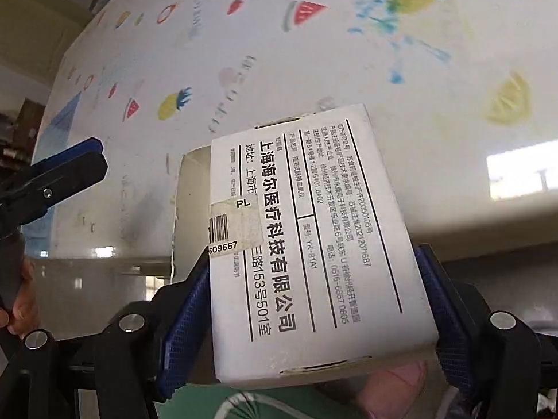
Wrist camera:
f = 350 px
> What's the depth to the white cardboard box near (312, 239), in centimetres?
9.8 cm.
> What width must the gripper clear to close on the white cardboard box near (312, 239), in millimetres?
58 mm.
